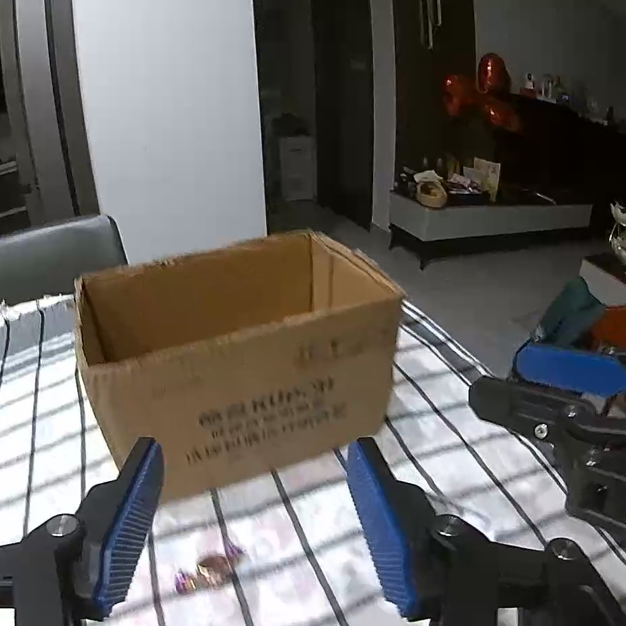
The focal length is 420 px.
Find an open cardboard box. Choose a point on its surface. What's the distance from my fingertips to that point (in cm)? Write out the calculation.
Where the fingertips would meet: at (254, 448), depth ≈ 13.1 cm
Open cardboard box: at (246, 381), depth ≈ 27.4 cm
Ahead = object depth - fingertip depth = 27.4 - 13.1 = 14.3 cm
Right of the fingertips ≈ -0.5 cm
Down from the fingertips ≈ -0.8 cm
Straight-line distance = sqrt(ahead^2 + right^2 + down^2) = sqrt(14.3^2 + (-0.5)^2 + (-0.8)^2) = 14.3 cm
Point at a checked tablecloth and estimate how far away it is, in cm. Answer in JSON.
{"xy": [3, 449], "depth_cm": 37.5}
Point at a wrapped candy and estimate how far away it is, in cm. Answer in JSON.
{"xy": [211, 569], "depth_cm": 25.8}
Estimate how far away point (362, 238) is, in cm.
273.4
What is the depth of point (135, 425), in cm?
26.1
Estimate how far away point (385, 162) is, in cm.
242.8
